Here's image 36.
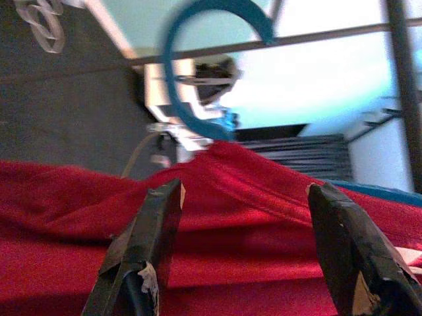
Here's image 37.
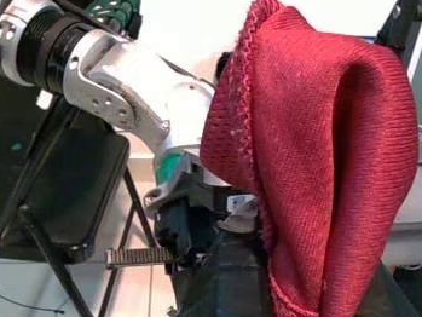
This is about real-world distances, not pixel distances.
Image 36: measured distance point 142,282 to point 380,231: 6.5 cm
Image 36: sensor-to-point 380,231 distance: 7.4 cm
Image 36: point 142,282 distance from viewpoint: 6.3 cm
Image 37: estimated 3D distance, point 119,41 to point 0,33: 7.5 cm
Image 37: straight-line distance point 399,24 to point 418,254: 73.0 cm
